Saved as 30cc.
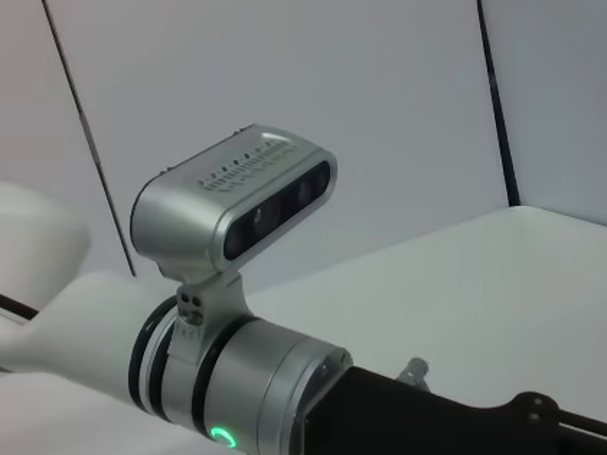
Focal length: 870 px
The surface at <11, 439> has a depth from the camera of 67.2cm.
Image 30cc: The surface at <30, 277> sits 42.4cm from the camera.
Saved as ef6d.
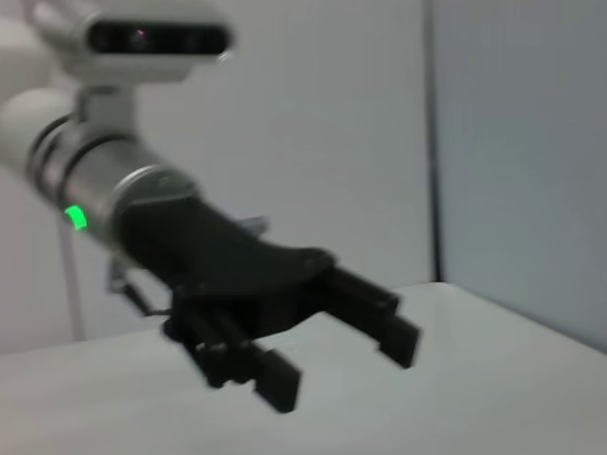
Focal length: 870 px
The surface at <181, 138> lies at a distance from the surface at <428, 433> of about 40.1cm.
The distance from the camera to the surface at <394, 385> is 72.6cm.
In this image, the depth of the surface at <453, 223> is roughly 96.3cm.
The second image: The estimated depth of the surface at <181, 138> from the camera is 87.5cm.
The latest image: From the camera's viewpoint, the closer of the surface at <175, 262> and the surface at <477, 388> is the surface at <175, 262>.
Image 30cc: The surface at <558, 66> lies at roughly 78.8cm from the camera.
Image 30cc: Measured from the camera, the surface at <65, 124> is 78.9cm away.
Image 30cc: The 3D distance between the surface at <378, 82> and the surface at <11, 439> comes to 46.0cm.
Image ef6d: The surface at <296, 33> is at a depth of 89.1cm.
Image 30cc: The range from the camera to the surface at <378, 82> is 85.7cm.
